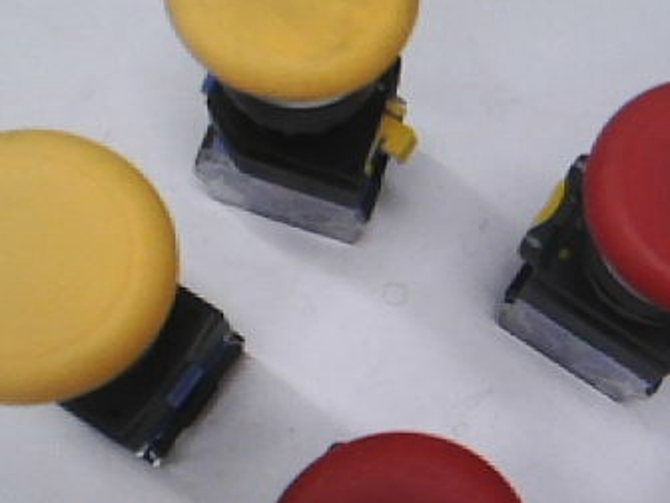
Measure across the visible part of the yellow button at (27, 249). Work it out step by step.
Physical span ≈ 3.8 cm
Edge pixels: (27, 130), (27, 402)
Span in the image = 402 - 130 = 272 px
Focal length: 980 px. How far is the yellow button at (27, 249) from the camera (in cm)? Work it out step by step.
Distance = focal length * physical span / span in the image = 980 * 3.8 / 272 = 13.7 cm
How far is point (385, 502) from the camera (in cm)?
13.0
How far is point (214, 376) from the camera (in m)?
0.19
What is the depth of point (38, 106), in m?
0.21
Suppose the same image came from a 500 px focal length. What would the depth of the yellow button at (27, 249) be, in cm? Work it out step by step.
Distance = focal length * physical span / span in the image = 500 * 3.8 / 272 = 7.0 cm
